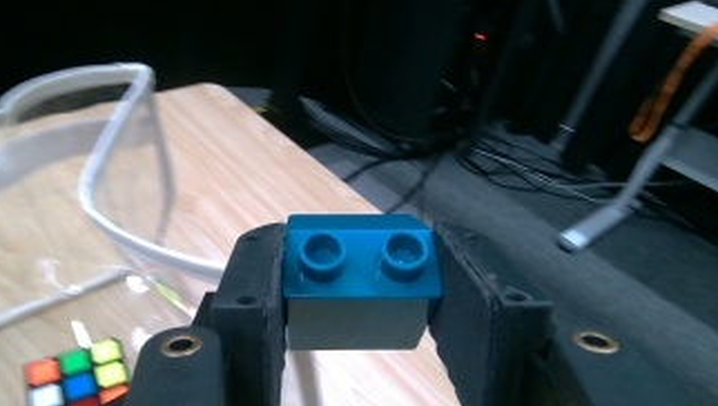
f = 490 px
Operator: Estimate the real-world distance between the blue brick @ (360, 284) and point (569, 123).
Robot: 2.24 m
Operator: distance camera the blue brick @ (360, 284)
Robot: 0.09 m
Operator: Point (68, 23) or point (569, 123), farther from camera?
Robot: point (569, 123)
Operator: Does point (482, 23) or point (88, 277) sit farther from the camera?
Robot: point (482, 23)
Operator: Tell me the distance from the viewpoint to point (656, 186).
Robot: 1.89 m
Operator: If I'm looking through this camera, how far away is point (487, 355)?
Robot: 0.07 m
